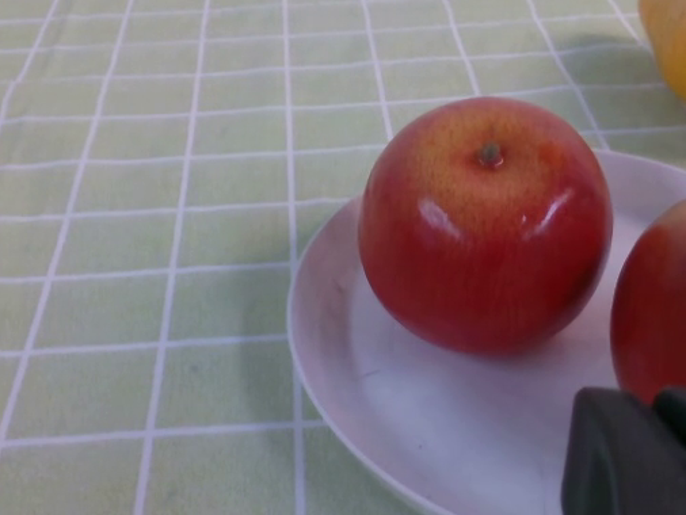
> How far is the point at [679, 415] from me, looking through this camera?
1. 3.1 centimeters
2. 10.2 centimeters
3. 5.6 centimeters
2
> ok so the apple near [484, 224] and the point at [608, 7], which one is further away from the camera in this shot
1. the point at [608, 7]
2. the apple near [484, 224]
1
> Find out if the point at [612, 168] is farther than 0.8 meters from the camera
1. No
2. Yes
1
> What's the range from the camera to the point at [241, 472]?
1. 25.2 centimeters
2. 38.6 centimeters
1
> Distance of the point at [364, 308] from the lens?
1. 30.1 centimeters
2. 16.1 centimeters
1
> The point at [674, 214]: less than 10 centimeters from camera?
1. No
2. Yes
1
